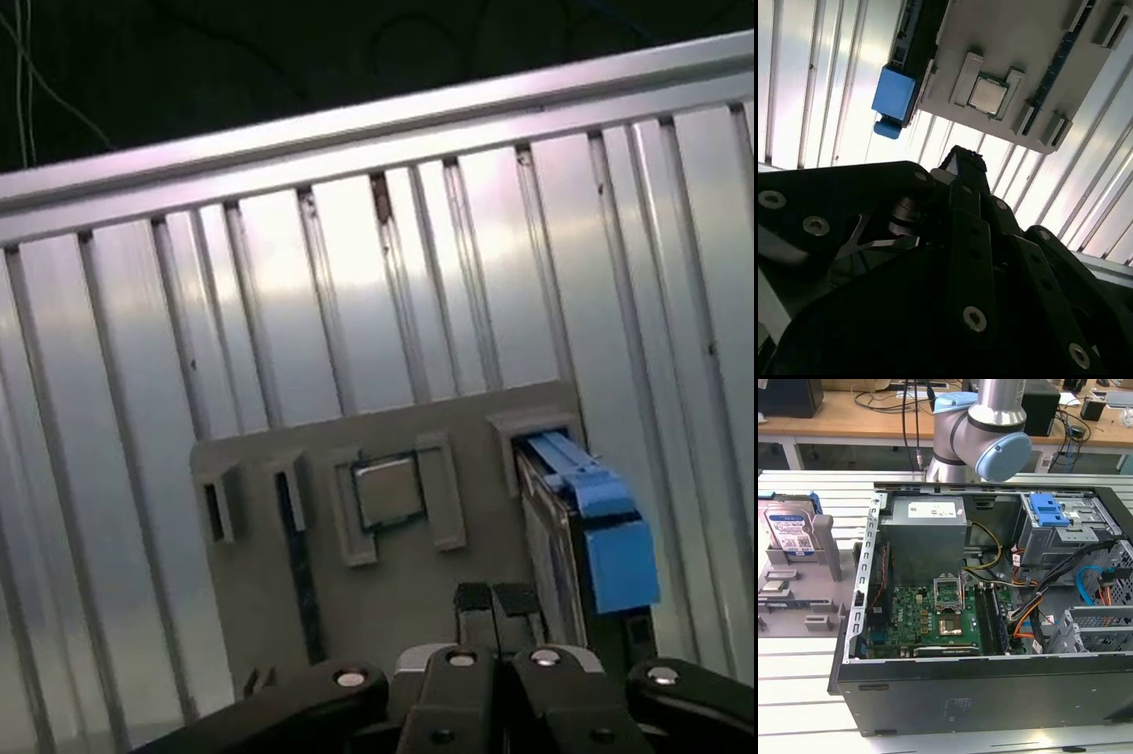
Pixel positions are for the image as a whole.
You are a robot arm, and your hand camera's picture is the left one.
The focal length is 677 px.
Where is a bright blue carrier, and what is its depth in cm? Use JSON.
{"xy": [603, 534], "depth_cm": 20.7}
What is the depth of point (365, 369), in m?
0.364
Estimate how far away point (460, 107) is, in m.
0.360
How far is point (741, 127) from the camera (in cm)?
36.9
